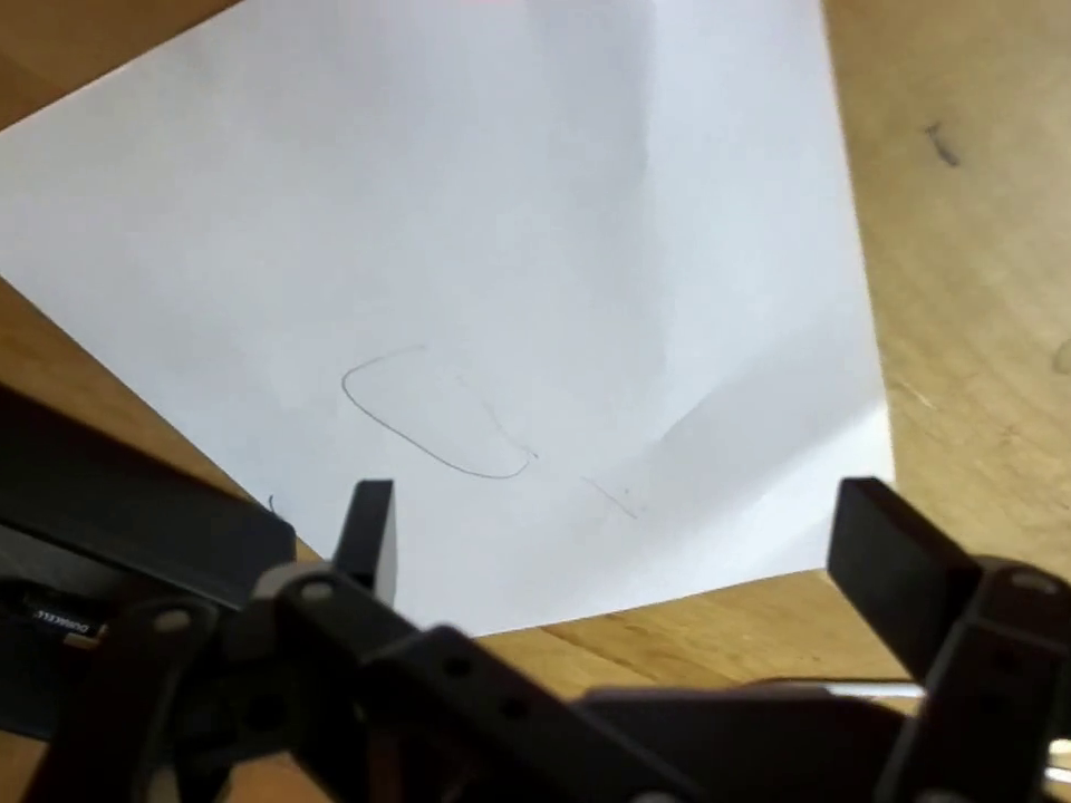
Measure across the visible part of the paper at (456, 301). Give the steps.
True size ~ 22.0 cm
Edge pixels: (98, 360), (857, 237)
Apparent size = sqrt((857 - 98)**2 + (360 - 237)**2) = 769 px
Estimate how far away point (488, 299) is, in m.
0.230
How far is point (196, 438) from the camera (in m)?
0.280
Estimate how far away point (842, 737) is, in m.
0.089
